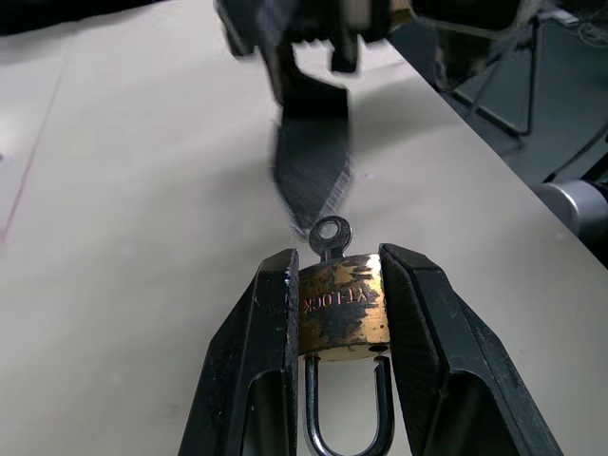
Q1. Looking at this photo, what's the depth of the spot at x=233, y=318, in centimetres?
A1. About 7 cm.

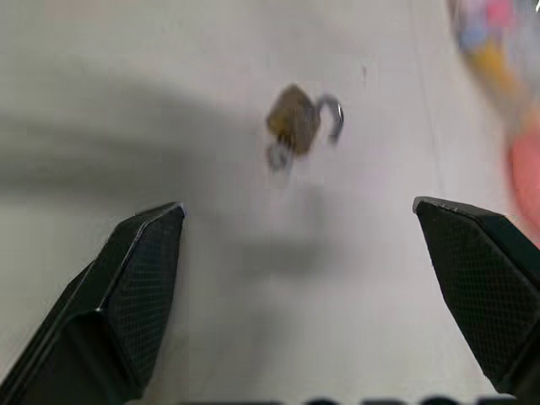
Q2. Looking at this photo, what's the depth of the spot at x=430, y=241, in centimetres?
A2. About 9 cm.

